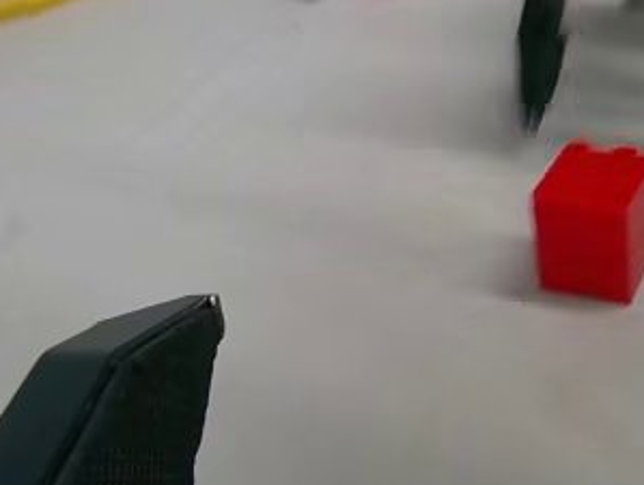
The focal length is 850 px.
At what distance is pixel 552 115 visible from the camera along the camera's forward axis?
362 millimetres

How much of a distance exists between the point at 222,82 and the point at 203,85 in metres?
0.011

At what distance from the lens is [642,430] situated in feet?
0.719

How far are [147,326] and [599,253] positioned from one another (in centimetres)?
19.4

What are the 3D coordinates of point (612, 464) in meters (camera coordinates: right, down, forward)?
(0.076, 0.058, 0.212)

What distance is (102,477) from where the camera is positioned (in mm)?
70

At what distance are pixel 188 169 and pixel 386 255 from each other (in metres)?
0.130

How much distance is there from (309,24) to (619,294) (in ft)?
1.070

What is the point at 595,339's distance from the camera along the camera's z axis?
0.252 metres

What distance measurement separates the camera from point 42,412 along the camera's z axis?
7.2 centimetres

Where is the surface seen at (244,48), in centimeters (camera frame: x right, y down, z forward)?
(-4.4, -11.6, 52.2)

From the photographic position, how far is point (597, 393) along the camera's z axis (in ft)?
0.767

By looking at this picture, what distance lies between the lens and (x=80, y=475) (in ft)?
0.220

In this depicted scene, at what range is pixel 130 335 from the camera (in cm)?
8.4

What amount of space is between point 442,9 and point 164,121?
0.580 feet

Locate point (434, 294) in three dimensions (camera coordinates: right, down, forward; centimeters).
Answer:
(3.8, 1.7, 28.7)

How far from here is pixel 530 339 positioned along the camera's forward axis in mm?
259

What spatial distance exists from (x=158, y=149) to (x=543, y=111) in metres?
0.190
